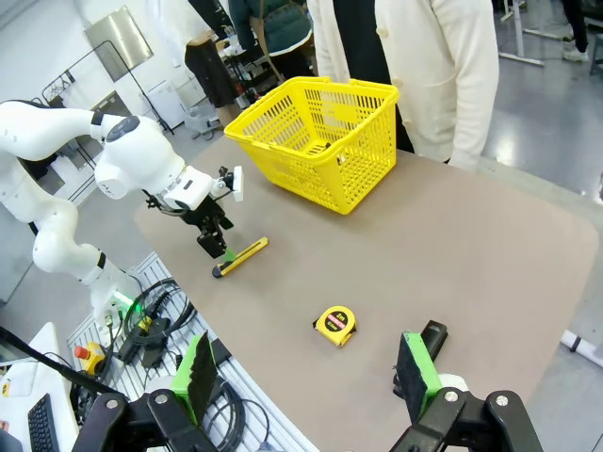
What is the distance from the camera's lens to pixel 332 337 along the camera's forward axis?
0.52 m

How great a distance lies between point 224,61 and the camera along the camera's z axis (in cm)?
268.2

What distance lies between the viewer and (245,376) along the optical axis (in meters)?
0.71

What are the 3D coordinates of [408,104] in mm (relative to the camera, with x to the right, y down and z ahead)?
(247, -300, 730)

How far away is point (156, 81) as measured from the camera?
12.868ft

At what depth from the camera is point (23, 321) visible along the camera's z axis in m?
2.70

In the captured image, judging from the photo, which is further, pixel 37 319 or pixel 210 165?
pixel 37 319

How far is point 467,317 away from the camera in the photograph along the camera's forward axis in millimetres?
479

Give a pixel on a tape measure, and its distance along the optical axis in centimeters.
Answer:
(336, 325), 53.2 centimeters

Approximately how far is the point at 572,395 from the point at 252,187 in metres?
0.91

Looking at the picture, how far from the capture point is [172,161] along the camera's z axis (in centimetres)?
55.2

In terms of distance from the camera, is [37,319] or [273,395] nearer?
[273,395]

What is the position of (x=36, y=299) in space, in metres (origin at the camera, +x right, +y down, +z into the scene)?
(-2.877, 0.726, 2.851)

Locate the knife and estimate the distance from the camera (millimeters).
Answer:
(240,256), 737 millimeters

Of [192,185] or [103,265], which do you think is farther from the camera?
[103,265]

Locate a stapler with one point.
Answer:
(429, 344)

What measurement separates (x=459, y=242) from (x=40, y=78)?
451.4cm

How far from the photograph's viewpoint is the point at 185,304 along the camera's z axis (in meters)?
0.89

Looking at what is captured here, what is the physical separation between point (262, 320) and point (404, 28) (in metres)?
0.65

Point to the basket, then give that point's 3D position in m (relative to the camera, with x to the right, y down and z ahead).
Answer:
[320,131], at (0.050, -0.273, 0.891)

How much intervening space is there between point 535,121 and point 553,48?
1.54 meters
